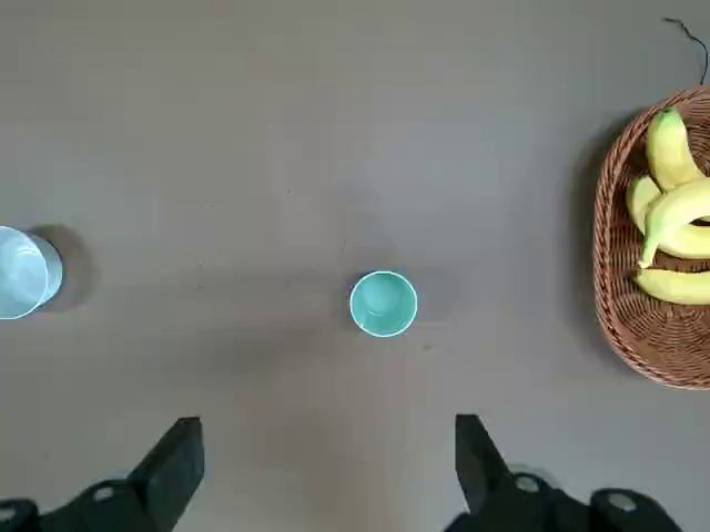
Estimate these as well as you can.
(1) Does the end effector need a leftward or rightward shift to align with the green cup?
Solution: right
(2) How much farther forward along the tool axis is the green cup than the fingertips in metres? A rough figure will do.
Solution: 0.40 m
